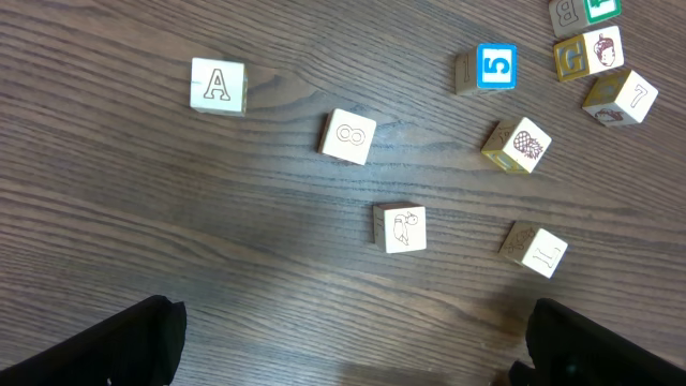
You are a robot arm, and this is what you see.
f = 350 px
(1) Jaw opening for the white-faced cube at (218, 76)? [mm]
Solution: 32 millimeters
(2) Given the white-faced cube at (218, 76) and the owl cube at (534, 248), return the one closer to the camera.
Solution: the white-faced cube
